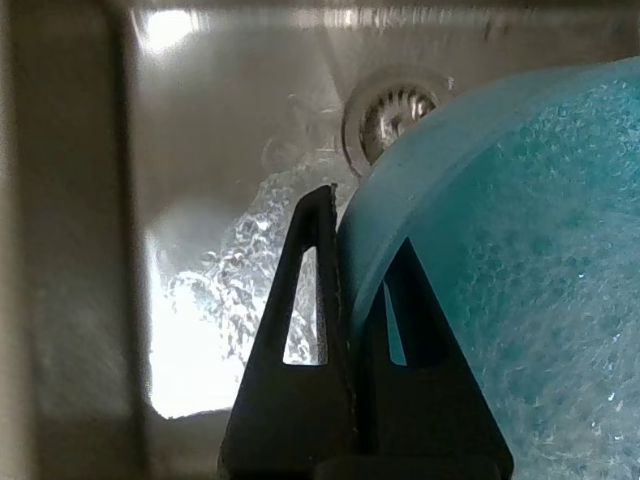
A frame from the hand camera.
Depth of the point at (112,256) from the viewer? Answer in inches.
About 14.3 in.

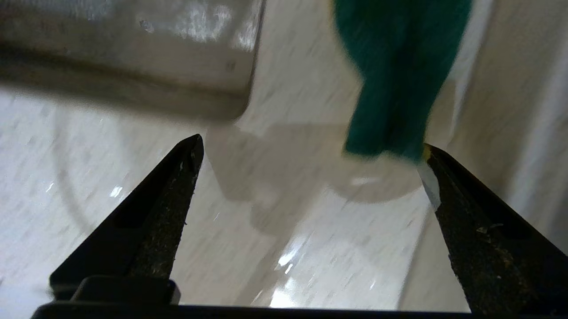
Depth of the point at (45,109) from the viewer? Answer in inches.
About 5.4 in.

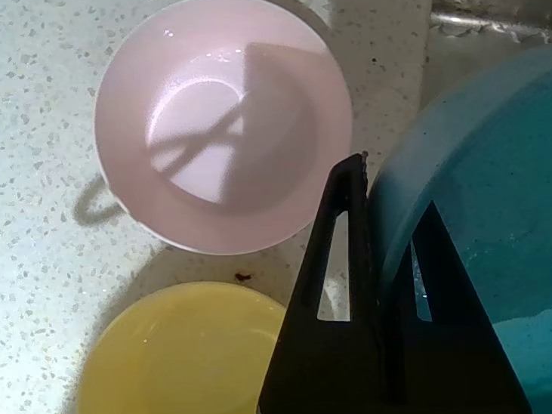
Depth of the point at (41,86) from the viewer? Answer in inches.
About 10.1 in.

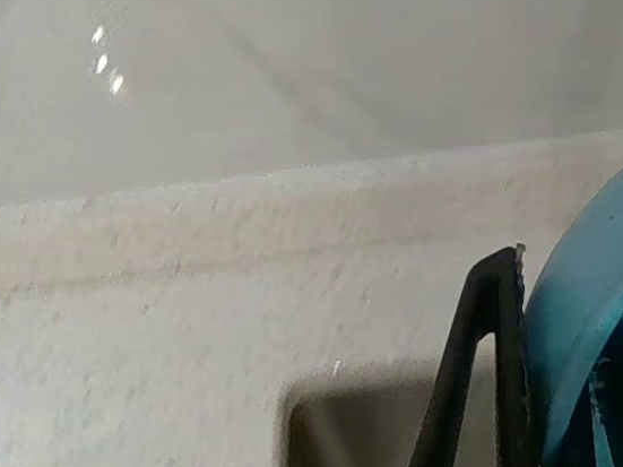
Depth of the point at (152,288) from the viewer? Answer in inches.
About 16.9 in.

